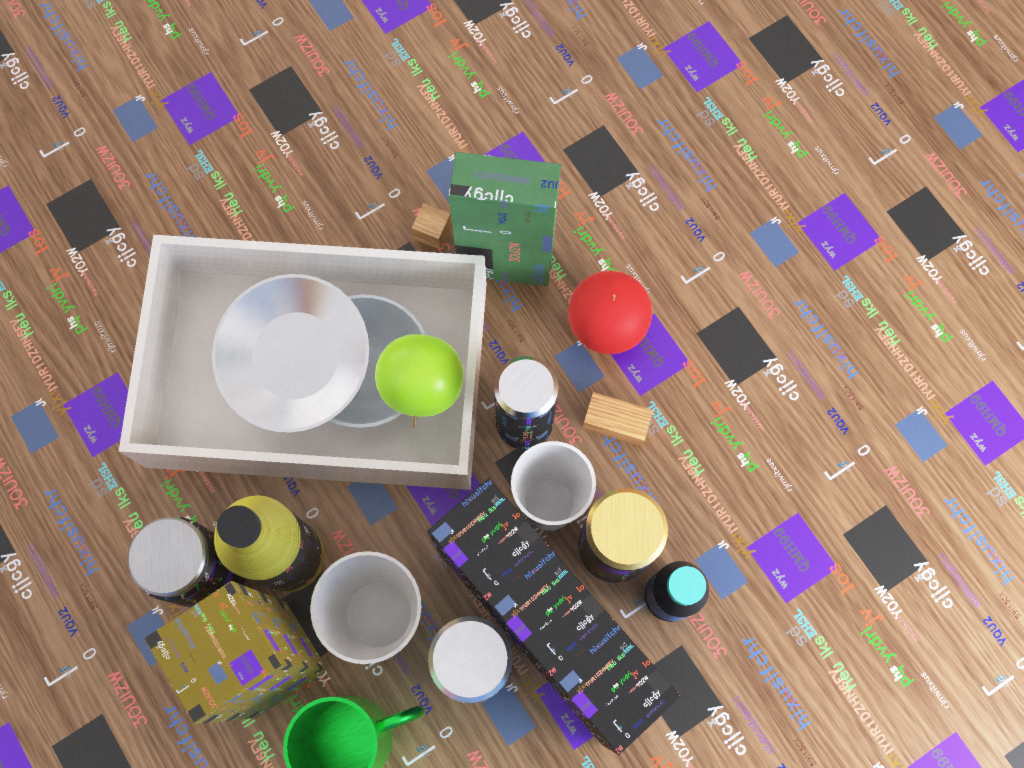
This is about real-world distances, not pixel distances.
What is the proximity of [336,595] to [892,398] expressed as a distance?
0.541m

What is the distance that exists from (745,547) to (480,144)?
0.468 meters

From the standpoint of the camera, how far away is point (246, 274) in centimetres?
109.4

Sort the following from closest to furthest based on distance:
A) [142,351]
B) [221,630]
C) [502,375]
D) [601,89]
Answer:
[221,630] → [502,375] → [142,351] → [601,89]

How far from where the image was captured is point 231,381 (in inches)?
39.80

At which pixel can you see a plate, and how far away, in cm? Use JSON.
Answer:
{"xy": [290, 353], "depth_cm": 102.2}

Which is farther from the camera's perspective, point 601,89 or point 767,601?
point 601,89

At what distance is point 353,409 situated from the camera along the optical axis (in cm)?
105.3

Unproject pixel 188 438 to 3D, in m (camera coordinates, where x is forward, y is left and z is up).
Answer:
(1.055, 0.299, -0.050)

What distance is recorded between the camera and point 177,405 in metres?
1.064

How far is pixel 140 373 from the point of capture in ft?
3.274

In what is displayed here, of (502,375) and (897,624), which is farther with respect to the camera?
(897,624)

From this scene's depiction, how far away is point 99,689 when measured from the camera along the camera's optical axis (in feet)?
3.281

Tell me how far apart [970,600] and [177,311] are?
30.62 inches

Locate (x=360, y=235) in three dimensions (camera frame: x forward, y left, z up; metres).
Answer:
(1.111, 0.148, 0.145)

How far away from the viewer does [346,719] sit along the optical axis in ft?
3.247

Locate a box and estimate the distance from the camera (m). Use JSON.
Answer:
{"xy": [552, 617], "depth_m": 0.856}

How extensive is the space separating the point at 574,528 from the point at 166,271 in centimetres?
44.2

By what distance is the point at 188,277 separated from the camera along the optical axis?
1096 mm
